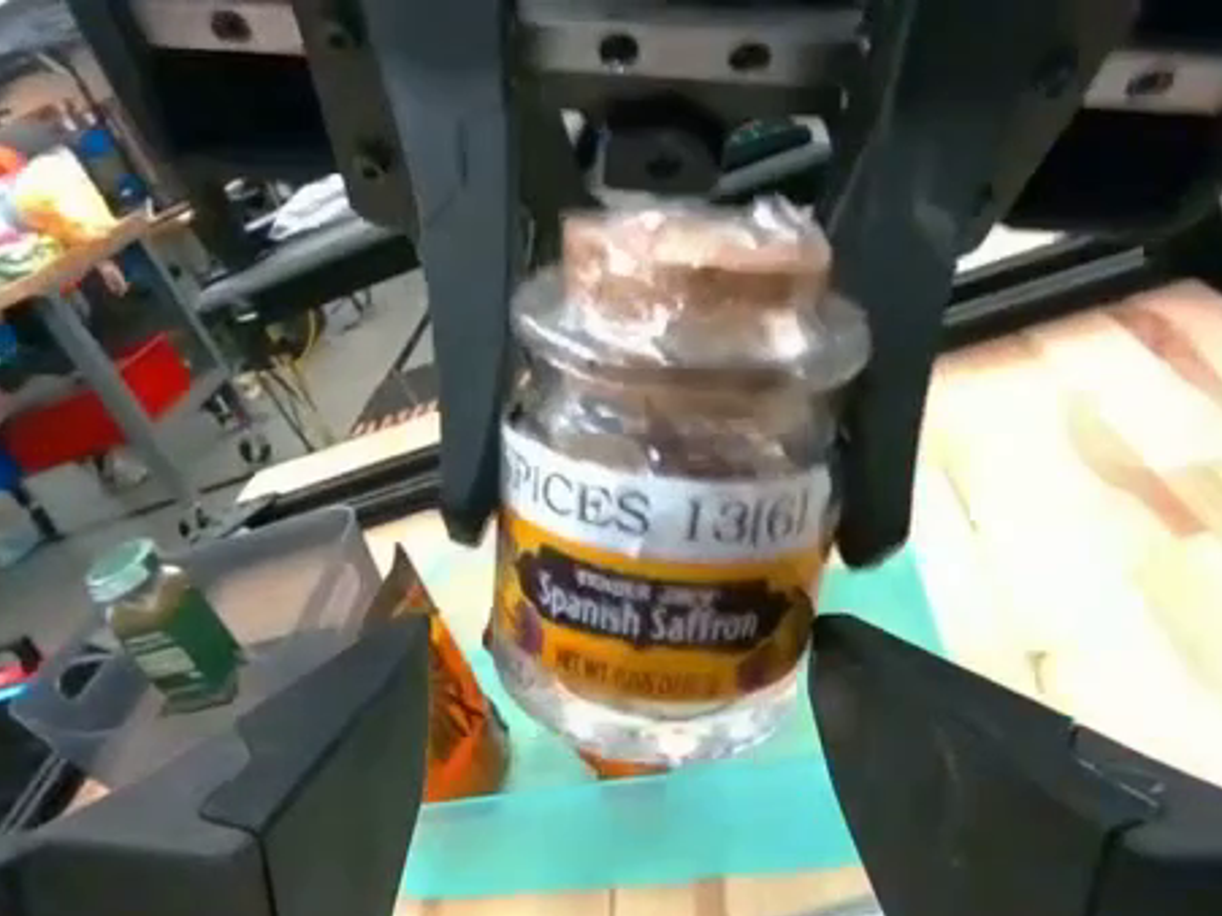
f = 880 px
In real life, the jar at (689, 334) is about 0.060 metres long.
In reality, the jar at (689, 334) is 0.035 metres wide.
